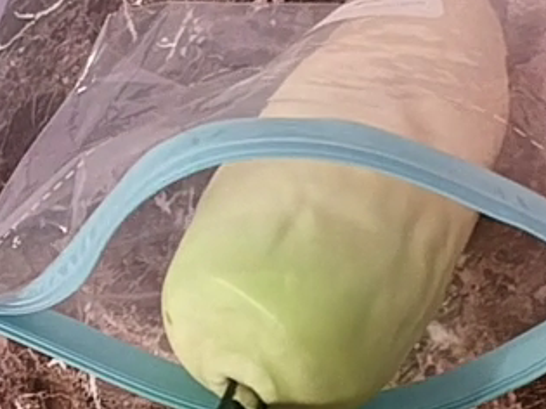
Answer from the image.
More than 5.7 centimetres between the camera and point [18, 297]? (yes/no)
Yes.
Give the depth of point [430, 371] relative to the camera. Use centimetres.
21.6 centimetres.
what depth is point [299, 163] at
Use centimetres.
12.4 centimetres.
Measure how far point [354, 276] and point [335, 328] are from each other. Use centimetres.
1.1 centimetres.
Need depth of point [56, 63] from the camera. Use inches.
20.3 inches.
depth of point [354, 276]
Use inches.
4.6 inches.
